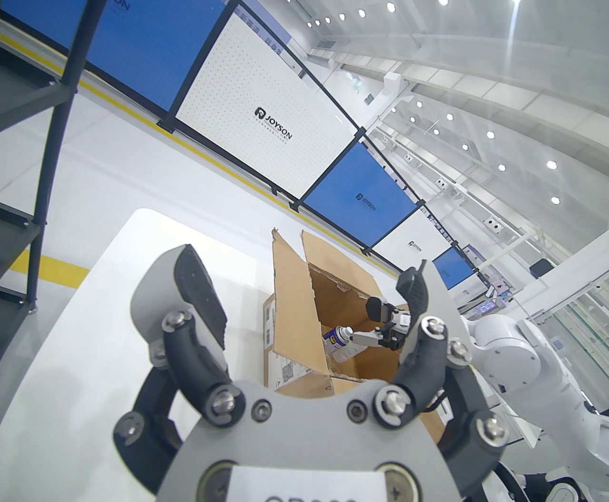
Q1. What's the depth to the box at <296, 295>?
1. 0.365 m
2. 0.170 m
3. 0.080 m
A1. 1.

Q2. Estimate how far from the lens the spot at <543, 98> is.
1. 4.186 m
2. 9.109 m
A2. 1.

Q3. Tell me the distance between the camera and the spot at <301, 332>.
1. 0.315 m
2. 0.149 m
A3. 1.

